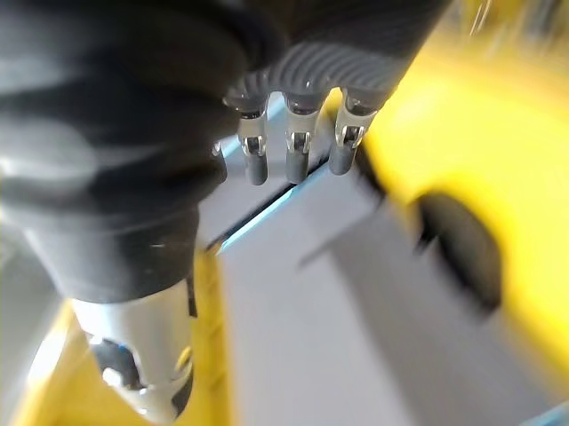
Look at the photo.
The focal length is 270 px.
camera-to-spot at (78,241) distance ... 5.7 cm
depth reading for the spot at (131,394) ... 8.9 cm
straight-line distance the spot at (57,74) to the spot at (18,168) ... 2.1 cm
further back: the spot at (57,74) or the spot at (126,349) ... the spot at (126,349)
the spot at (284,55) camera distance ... 6.3 cm
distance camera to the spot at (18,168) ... 4.8 cm
